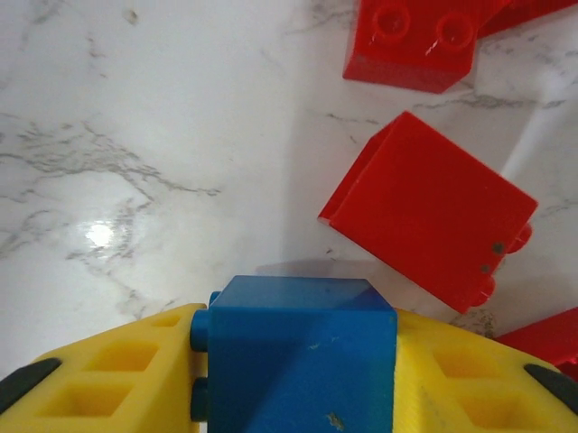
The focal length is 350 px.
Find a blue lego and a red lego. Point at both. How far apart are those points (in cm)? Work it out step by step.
Blue lego: pixel (302, 347), depth: about 7.9 cm
Red lego: pixel (416, 200), depth: about 8.0 cm
Gap across the image: about 4.2 cm
Depth gap = 8.0 - 7.9 = 0.1 cm
Distance = sqrt(gap across the image^2 + depth gap^2) = sqrt(4.2^2 + 0.1^2) = 4.2 cm
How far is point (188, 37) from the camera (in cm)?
10.9
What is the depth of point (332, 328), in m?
0.079
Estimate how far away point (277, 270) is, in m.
0.112
